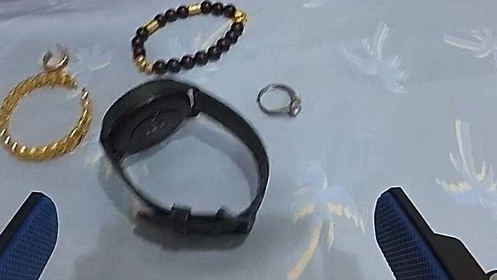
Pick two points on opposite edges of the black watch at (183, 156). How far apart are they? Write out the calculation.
Real span ≈ 6.4 cm
Edge pixels: (158, 224), (207, 94)
Span in the image = √((207 - 158)² + (224 - 94)²) = 139 px
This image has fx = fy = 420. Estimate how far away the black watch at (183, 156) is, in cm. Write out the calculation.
Distance = focal length × real span / span in the image = 420 × 6.4 / 139 = 19.3 cm
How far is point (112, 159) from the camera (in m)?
0.181
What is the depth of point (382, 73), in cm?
23.4
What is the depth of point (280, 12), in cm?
27.1
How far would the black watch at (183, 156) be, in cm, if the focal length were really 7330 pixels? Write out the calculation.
Distance = focal length × real span / span in the image = 7330 × 6.4 / 139 = 337.5 cm
